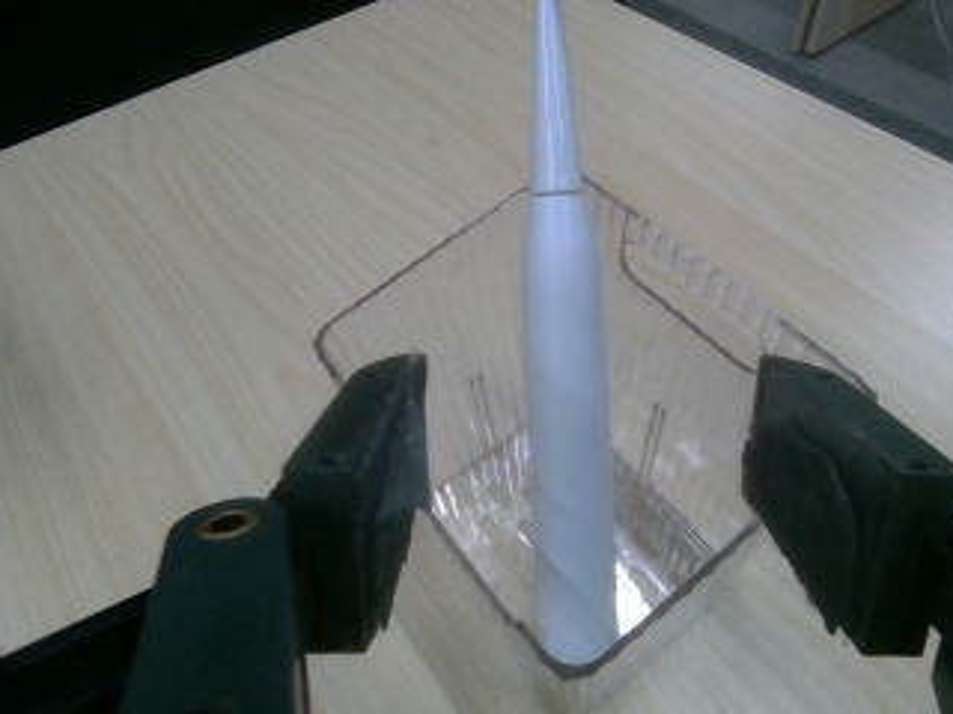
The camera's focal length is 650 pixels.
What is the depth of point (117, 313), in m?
0.312
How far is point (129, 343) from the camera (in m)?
0.302
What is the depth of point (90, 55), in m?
0.459
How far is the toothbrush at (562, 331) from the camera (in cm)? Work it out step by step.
Physical size ≈ 2.1 cm
Edges: (525, 333), (603, 329)
Size in pixels = √((603 - 525)² + (333 - 329)²) = 78 px
Depth = focal length · physical size / size in pixels = 650 · 2.1 / 78 = 17.5 cm
